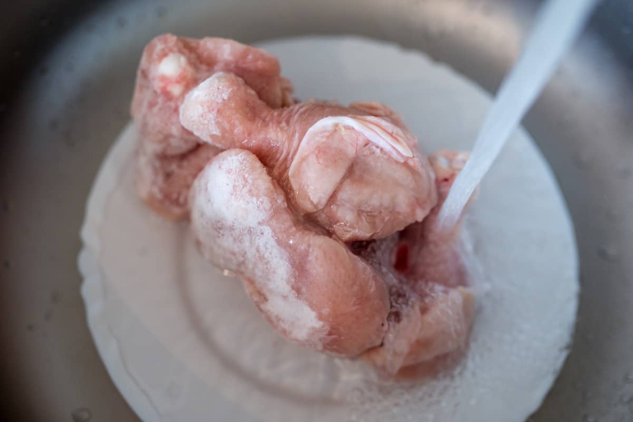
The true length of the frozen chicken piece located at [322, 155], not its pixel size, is one hundred thirteen millimetres.
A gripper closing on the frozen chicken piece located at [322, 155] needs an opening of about fifty millimetres.
